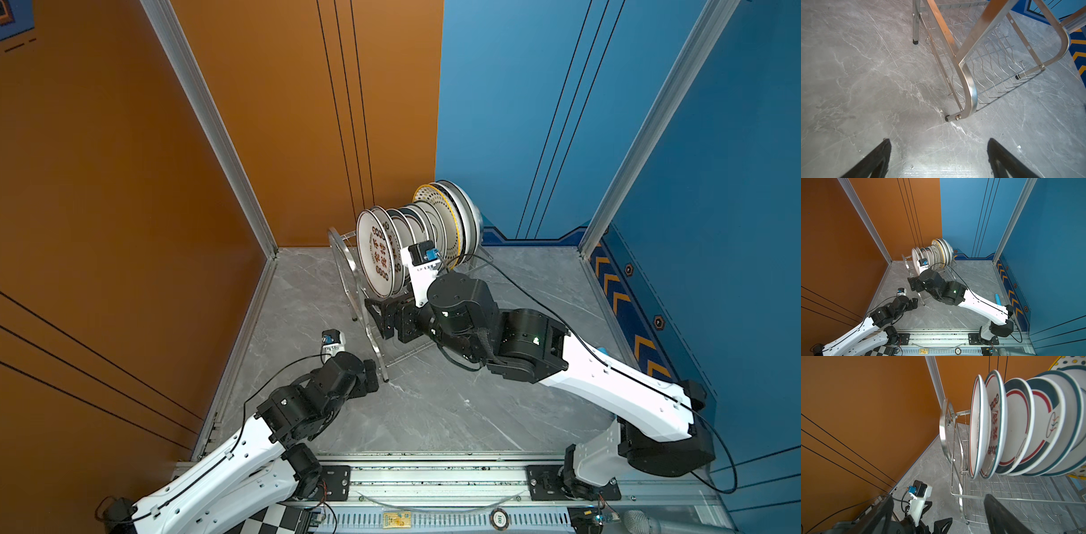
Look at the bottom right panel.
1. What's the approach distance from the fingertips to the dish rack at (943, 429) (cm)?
Estimated 13.0 cm.
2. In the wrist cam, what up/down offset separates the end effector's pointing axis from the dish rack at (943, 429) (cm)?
Shift 1.7 cm up to line up.
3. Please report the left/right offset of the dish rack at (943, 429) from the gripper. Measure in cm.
Close to 1.0 cm right.
